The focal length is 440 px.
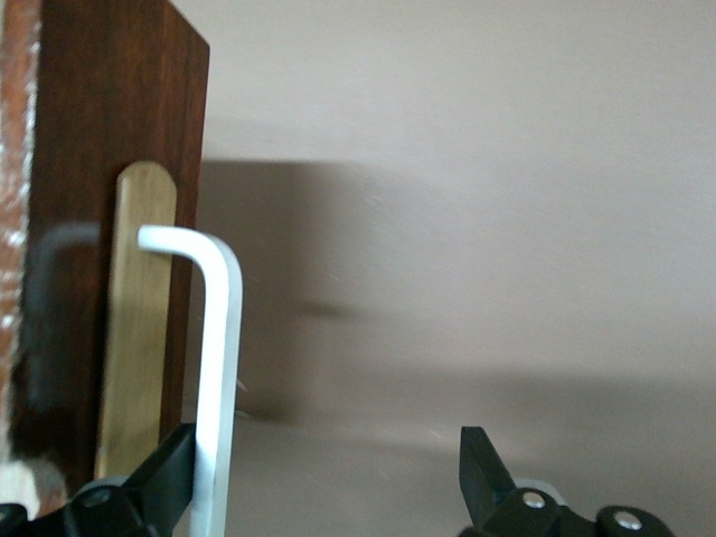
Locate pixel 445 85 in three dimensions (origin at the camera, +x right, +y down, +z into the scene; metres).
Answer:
(0.053, -0.117, 0.269)

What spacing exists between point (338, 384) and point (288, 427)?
0.150 ft

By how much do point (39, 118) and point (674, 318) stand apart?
30.3 centimetres

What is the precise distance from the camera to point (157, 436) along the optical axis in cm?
16.1

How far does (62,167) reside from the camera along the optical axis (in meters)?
0.123

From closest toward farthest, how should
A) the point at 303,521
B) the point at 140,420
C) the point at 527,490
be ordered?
the point at 527,490 < the point at 140,420 < the point at 303,521

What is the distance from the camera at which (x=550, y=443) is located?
0.257 m

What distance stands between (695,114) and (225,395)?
0.287 m

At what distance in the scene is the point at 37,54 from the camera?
0.376ft

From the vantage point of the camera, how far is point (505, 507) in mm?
102

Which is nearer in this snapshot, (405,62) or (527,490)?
(527,490)

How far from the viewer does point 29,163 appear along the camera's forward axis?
0.115 m

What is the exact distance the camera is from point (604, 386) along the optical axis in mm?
252

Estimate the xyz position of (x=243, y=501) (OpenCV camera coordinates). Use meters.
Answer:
(-0.080, 0.154, 0.290)

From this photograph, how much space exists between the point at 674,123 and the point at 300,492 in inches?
12.60

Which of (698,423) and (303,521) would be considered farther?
(303,521)

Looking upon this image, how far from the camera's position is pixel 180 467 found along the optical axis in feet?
0.425

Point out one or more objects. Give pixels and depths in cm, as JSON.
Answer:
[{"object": "handle", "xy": [219, 358], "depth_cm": 13.1}]
